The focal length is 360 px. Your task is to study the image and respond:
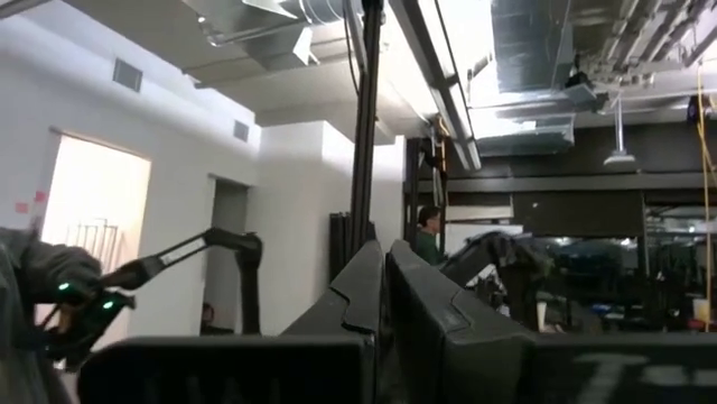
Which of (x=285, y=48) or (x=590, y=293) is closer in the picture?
(x=285, y=48)

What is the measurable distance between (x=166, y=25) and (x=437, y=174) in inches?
105.07

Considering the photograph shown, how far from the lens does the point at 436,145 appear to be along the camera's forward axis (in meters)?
3.71

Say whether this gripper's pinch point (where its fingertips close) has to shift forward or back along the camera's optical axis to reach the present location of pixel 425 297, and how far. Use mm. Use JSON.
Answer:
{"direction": "back", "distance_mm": 39}

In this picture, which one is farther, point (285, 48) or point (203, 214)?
point (203, 214)

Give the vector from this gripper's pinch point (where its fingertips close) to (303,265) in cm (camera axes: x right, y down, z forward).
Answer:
(-54.1, 60.8, 341.8)

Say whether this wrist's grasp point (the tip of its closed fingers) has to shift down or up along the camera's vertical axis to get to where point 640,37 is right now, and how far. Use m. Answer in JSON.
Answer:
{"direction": "up", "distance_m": 1.107}

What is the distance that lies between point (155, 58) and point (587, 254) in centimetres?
422.7

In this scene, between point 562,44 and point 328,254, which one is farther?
point 328,254

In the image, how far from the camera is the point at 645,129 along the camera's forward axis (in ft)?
10.92

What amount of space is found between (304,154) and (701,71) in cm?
338.1

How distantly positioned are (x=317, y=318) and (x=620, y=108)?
3975 mm

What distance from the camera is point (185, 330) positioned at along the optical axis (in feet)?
11.06

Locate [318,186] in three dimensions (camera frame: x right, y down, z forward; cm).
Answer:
(-39.2, -14.0, 365.6)

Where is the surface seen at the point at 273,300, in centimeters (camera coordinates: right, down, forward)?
(-81.8, 96.9, 353.5)

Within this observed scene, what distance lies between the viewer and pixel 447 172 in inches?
146.25

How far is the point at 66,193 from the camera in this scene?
2647 millimetres

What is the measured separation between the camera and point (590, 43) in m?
2.51

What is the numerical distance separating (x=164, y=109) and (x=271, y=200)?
4.257 ft

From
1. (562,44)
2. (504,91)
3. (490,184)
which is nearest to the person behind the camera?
(562,44)

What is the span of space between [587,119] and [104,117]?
4220mm

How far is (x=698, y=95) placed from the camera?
9.846ft

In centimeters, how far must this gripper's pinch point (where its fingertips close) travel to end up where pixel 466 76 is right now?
305.4

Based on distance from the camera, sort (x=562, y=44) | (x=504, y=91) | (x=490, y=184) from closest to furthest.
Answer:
1. (x=562, y=44)
2. (x=504, y=91)
3. (x=490, y=184)

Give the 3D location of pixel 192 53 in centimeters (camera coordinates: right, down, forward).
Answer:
(-140.9, -125.3, 306.3)

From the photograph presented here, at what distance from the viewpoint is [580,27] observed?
238.1 centimetres

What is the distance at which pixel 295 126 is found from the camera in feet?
12.88
